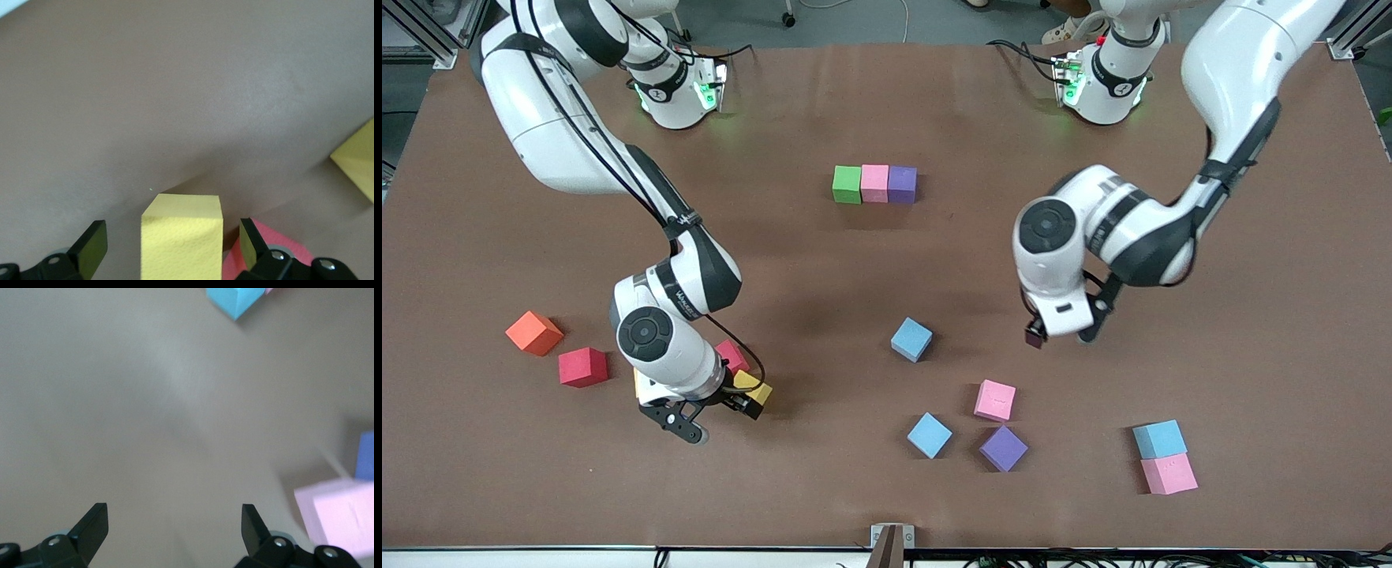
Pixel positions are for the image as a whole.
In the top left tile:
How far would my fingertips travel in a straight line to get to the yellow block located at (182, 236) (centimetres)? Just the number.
1.3
